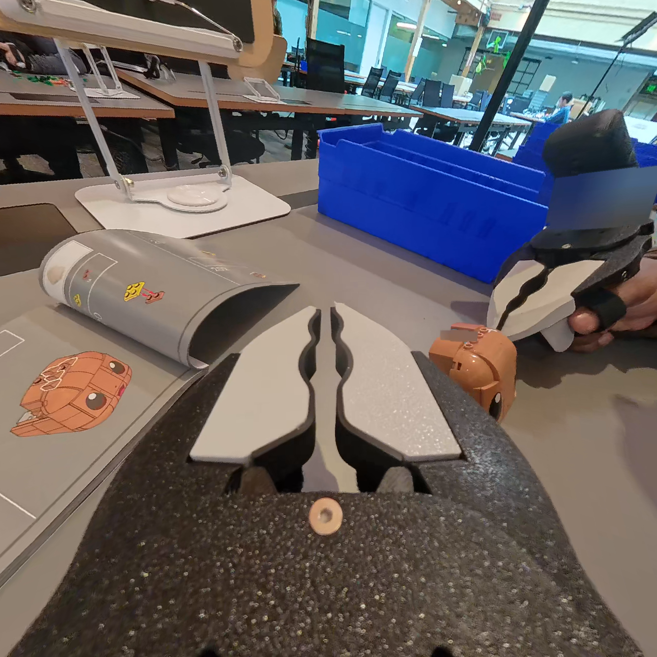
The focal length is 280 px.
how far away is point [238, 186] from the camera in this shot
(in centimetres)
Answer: approximately 43.0 centimetres
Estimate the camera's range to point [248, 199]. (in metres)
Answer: approximately 0.400 metres
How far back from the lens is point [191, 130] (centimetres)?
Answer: approximately 162.6 centimetres
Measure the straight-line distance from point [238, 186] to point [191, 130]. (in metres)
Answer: approximately 1.664 metres
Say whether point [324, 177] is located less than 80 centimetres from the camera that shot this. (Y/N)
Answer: Y
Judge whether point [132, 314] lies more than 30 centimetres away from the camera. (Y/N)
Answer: N
